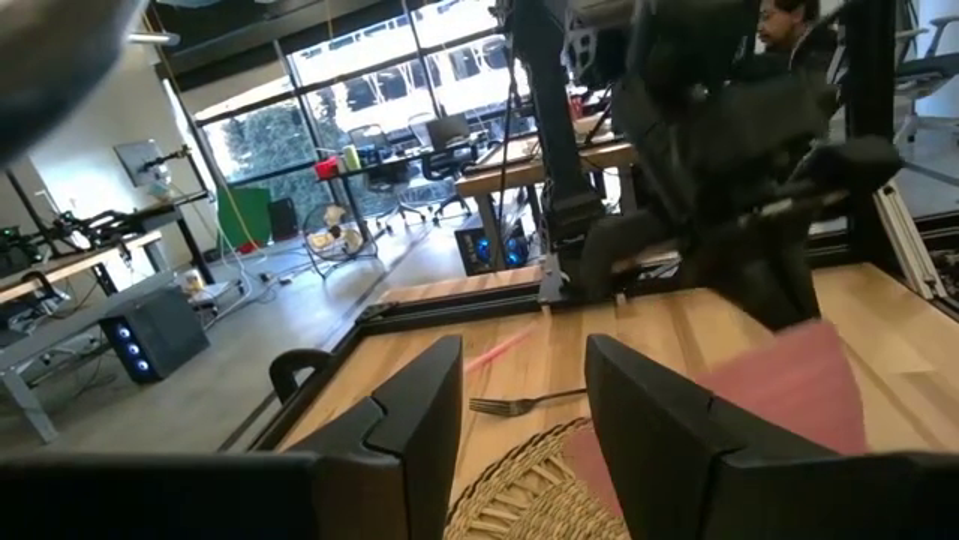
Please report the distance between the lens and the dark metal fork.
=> 52.9 centimeters from the camera.
